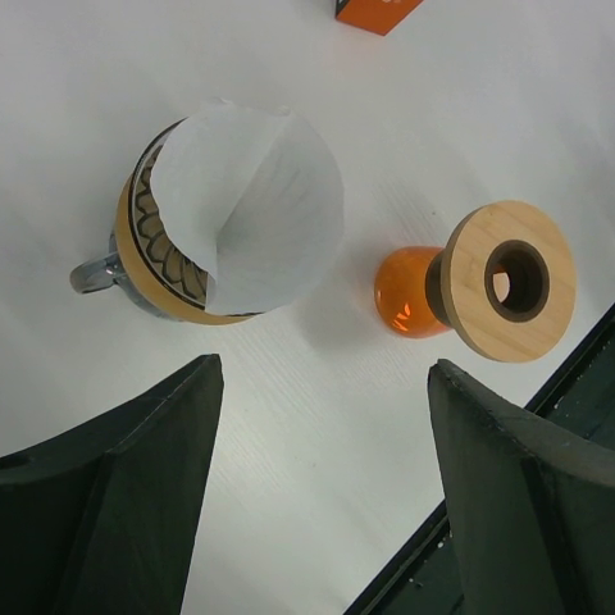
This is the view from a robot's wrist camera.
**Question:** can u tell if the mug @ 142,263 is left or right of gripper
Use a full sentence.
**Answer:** Relative to the gripper, the mug @ 142,263 is on the left.

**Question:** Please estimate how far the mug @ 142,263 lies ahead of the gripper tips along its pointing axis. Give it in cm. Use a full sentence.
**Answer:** The remaining forward travel before the fingers are even with the mug @ 142,263 is 9.9 centimetres.

